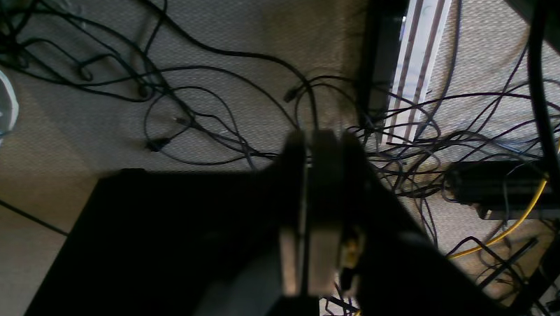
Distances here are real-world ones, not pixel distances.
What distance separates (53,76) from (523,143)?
2.985 feet

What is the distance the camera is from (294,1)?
60.0 cm

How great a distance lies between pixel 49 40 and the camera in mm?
687

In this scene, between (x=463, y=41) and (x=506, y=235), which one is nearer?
(x=463, y=41)

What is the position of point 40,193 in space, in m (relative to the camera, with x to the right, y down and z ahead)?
(-0.566, 0.086, 0.954)

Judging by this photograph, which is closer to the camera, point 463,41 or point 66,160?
point 463,41

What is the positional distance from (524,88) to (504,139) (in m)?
0.117

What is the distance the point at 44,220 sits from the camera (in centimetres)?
102.1

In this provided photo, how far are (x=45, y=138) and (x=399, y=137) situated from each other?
728 mm

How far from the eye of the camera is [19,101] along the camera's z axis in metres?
0.779

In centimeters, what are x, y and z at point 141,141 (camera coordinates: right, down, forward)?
(-28.1, -3.1, 81.5)

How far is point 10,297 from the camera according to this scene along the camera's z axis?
1.131 m

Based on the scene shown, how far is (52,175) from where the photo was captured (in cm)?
90.9

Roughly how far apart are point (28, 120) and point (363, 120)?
662 mm

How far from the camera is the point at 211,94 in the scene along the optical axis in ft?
2.369

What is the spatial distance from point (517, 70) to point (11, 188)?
111.7 cm

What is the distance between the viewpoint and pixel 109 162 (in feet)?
2.826

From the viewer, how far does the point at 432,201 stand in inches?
33.55

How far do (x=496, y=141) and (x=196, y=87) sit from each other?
1.958ft

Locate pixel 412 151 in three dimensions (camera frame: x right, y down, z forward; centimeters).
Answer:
(27.6, -1.2, 76.5)
